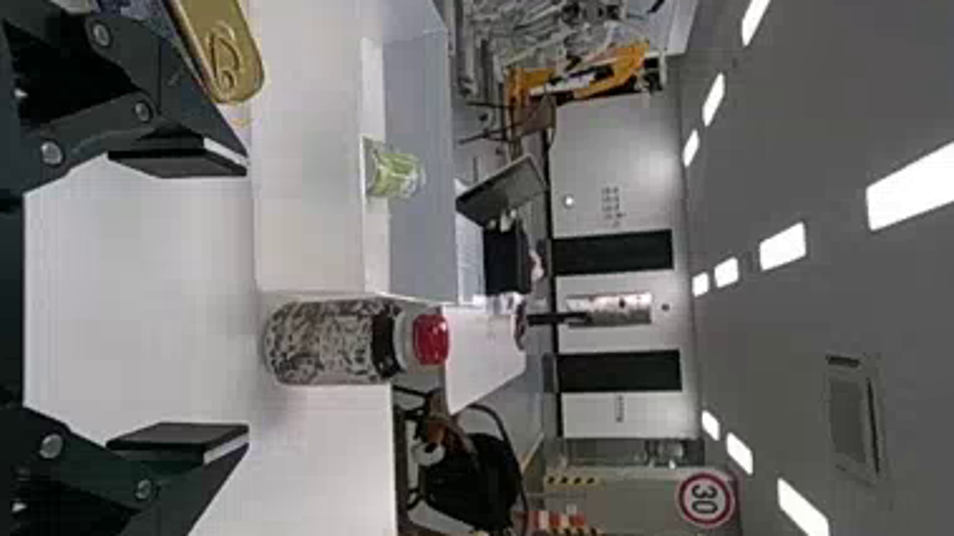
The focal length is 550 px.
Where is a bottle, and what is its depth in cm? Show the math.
Location: (348, 343)
Opposite edges: (263, 342), (449, 342)
Size in pixels = 449 - 263 = 186 px
Physical size ≈ 13.9 cm
Depth = focal length * physical size / size in pixels = 550 * 13.9 / 186 = 41.1 cm
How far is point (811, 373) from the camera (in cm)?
406.5
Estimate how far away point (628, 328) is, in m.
6.632
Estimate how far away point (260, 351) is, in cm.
40.6
